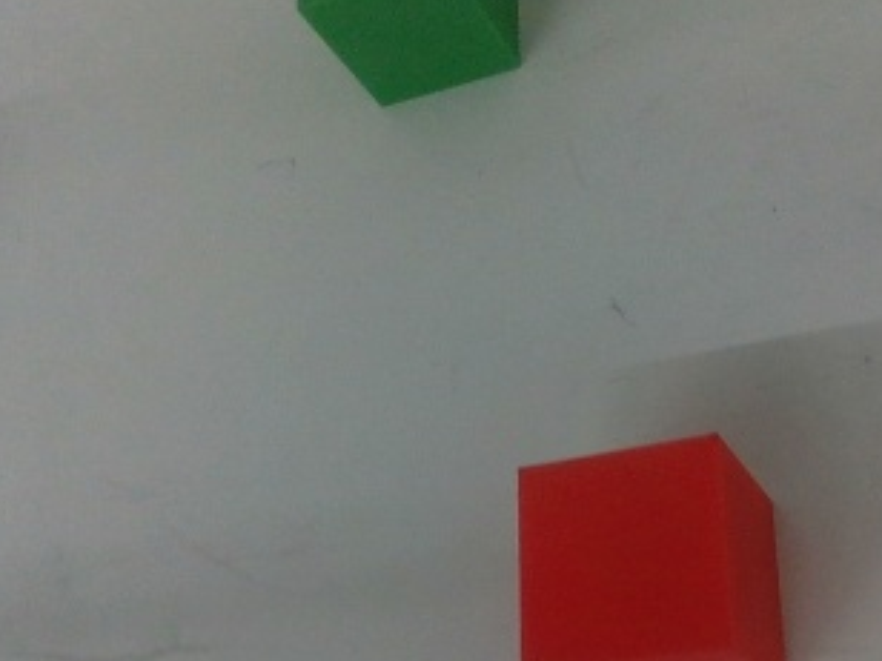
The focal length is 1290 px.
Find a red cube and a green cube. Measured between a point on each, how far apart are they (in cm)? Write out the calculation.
Red cube: at (651, 579), depth ~ 27.0 cm
Green cube: at (422, 30), depth ~ 39.5 cm
Difference across the image ~ 17.1 cm
Depth difference = 39.5 - 27.0 = 12.5 cm
Straight-line distance = sqrt(difference across the image**2 + depth difference**2) = sqrt(17.1**2 + 12.5**2) = 21.2 cm
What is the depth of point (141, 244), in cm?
45.1
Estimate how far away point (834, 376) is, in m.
0.336
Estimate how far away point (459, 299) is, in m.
0.391
